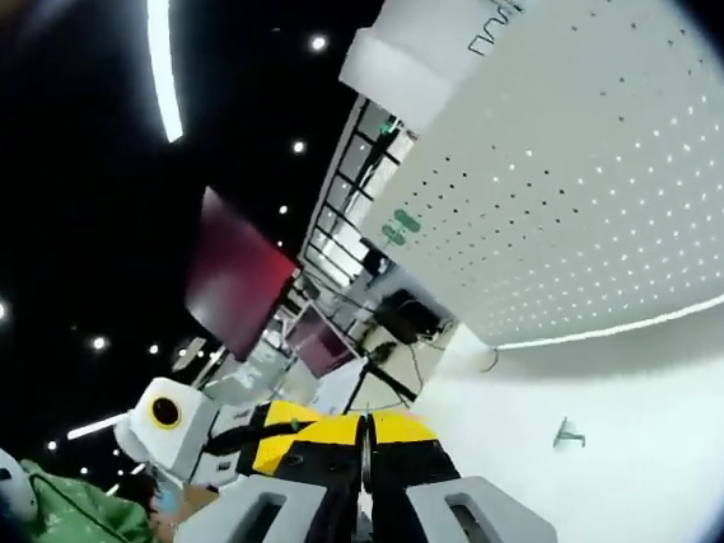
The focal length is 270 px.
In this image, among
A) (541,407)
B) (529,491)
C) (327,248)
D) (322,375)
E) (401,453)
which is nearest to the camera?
(401,453)

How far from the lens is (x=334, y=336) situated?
0.799m

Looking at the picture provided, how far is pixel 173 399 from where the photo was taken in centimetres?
15.4

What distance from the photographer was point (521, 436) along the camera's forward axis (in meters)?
0.280

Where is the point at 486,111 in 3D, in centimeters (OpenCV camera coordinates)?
(11.4, -15.1, 19.8)

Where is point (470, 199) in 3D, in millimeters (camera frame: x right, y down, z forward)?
(126, -86, 290)

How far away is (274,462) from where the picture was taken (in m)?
0.109

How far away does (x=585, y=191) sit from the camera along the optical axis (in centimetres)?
18.3

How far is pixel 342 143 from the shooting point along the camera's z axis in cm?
404.8

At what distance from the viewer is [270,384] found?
17.791ft

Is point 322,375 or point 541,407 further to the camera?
point 322,375

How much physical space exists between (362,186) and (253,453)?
4.777m

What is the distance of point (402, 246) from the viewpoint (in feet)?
1.434

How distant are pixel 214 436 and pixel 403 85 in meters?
2.811

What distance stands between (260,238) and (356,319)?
4.522m

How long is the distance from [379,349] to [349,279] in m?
2.711

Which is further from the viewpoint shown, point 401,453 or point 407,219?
point 407,219

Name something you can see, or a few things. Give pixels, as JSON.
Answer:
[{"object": "white bench", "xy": [667, 431]}, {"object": "plate", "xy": [616, 190]}]
